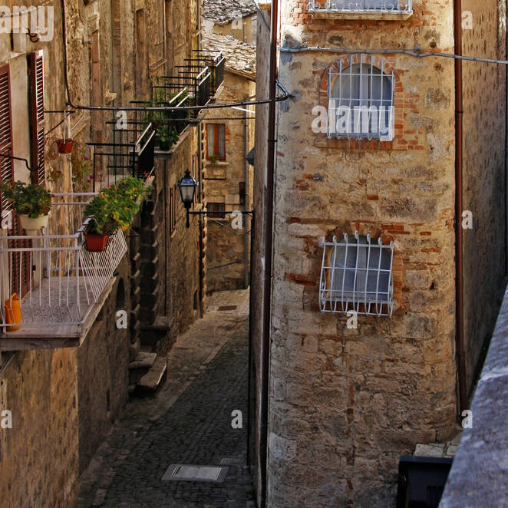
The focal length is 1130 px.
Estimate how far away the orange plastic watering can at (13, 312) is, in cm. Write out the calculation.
Opposite edges: (12, 294), (15, 331)
True size ≈ 34.4 cm
Size in the image = √((15 - 12)² + (331 - 294)²) = 37 px
Distance from the camera = focal length · true size / size in the image = 1130 · 34.4 / 37 = 1050.6 cm
